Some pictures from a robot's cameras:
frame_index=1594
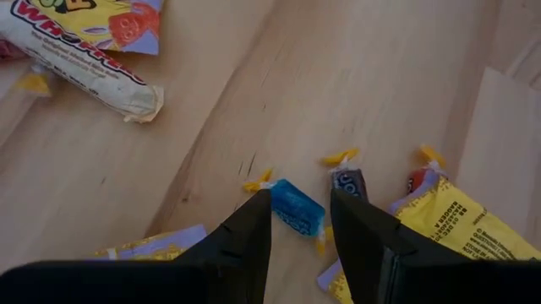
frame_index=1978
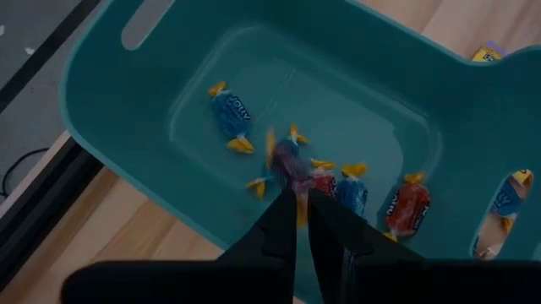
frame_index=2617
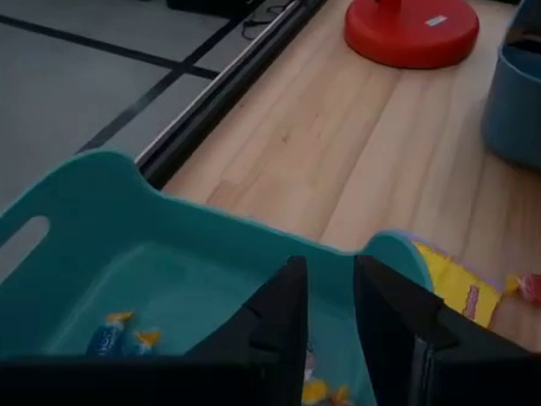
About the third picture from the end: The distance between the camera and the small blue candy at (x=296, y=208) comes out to 12.8 cm.
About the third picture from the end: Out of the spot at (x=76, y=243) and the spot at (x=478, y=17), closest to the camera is the spot at (x=76, y=243).
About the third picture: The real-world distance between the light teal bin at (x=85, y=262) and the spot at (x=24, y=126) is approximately 178.4 cm.
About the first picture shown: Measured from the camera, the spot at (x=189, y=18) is 15.3 cm away.
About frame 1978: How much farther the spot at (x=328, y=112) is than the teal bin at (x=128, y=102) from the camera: 3.8 cm.
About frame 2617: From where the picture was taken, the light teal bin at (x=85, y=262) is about 24.0 cm away.
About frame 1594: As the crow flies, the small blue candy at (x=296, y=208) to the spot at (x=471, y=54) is 15.5 cm.
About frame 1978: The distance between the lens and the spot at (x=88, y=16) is 116.4 cm.
